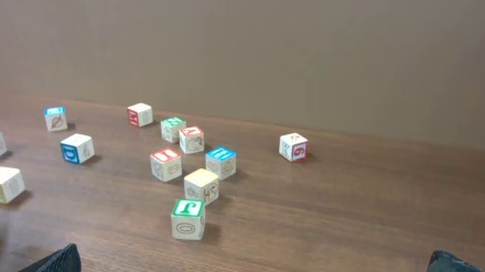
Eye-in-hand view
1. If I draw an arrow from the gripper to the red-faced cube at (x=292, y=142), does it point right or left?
right
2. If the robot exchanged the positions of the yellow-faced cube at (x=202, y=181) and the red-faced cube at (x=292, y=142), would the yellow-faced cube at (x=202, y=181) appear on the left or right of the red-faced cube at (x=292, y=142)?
right
